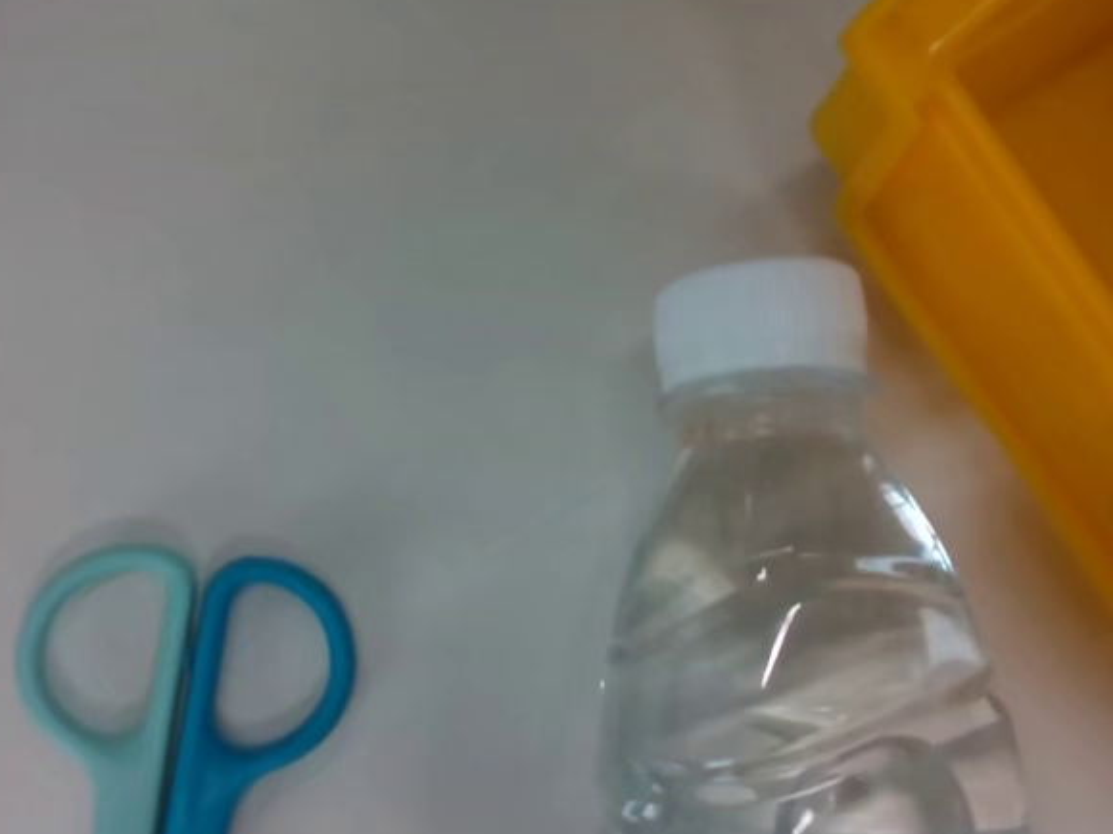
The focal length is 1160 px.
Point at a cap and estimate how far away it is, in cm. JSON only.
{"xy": [770, 313], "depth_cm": 17.9}
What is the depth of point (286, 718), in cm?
19.5
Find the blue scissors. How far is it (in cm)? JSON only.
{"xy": [164, 806], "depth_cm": 18.8}
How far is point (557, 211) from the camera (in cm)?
21.4
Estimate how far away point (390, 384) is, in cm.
20.6
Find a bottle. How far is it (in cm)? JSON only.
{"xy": [808, 725], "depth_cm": 17.5}
